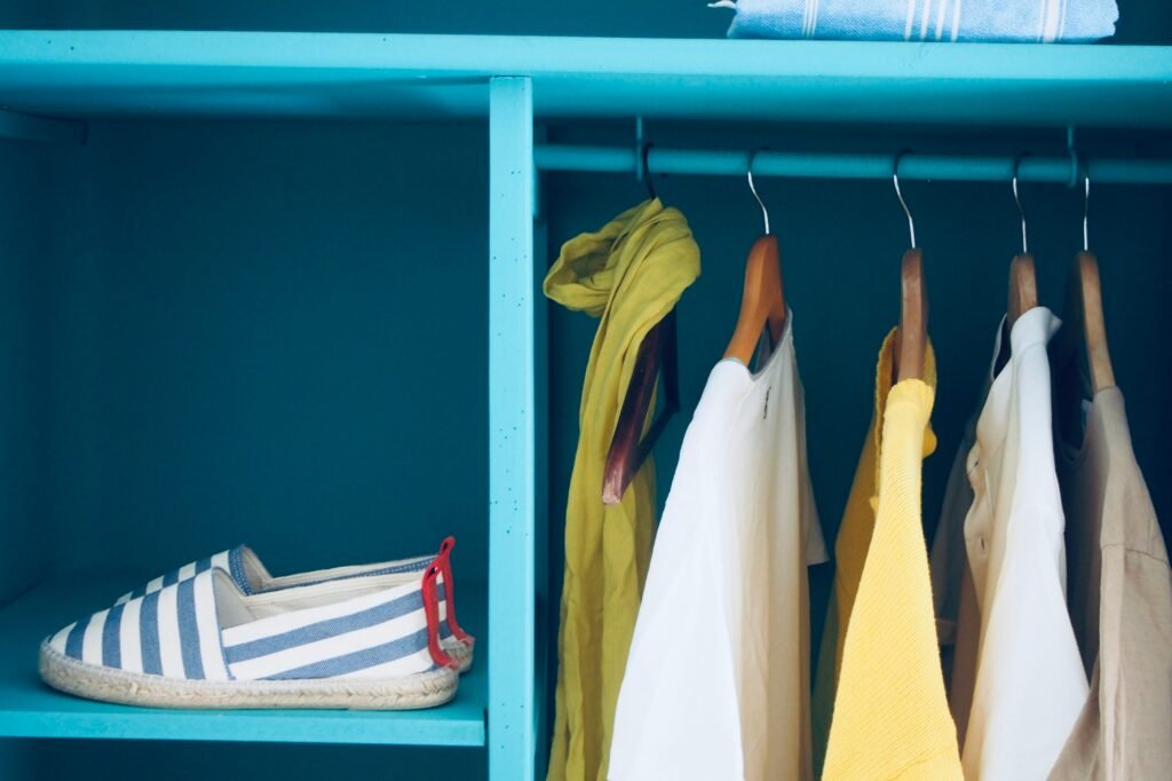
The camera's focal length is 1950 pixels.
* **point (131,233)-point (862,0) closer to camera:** point (862,0)
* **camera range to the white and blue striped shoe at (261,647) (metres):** 1.26
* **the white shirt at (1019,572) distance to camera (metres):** 1.16
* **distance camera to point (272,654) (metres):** 1.26
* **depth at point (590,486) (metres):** 1.33
